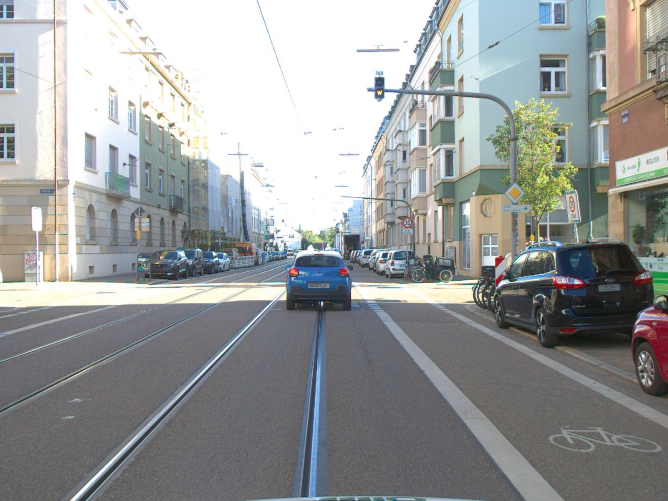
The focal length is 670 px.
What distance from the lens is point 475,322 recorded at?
589 inches

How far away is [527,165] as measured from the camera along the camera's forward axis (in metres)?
29.2

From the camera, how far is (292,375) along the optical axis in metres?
8.35

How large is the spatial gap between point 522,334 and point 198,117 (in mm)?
52562

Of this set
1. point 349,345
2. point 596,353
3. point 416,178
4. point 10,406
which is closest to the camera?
point 10,406

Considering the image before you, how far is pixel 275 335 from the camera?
12.3 metres

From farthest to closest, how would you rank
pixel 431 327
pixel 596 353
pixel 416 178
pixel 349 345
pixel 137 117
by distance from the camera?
1. pixel 416 178
2. pixel 137 117
3. pixel 431 327
4. pixel 349 345
5. pixel 596 353

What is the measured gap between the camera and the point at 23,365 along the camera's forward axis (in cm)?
937

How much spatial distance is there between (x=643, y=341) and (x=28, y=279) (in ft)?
99.9

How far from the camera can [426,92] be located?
18234 millimetres

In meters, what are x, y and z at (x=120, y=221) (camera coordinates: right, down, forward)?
(-12.88, -1.68, 40.81)

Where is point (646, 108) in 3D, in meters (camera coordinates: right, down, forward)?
(7.43, -3.22, 15.95)

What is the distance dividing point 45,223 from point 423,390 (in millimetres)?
29477

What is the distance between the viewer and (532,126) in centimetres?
2967

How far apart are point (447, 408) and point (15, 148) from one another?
3139cm

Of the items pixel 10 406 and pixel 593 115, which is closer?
pixel 10 406

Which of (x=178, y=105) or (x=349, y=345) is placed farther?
(x=178, y=105)

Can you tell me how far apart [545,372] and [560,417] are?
244 cm

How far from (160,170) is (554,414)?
47.9 metres

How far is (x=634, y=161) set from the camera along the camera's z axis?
643 inches

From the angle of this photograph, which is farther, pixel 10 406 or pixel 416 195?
pixel 416 195

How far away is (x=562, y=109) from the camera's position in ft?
108

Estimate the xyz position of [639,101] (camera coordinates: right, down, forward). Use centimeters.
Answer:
(741, -345, 1629)
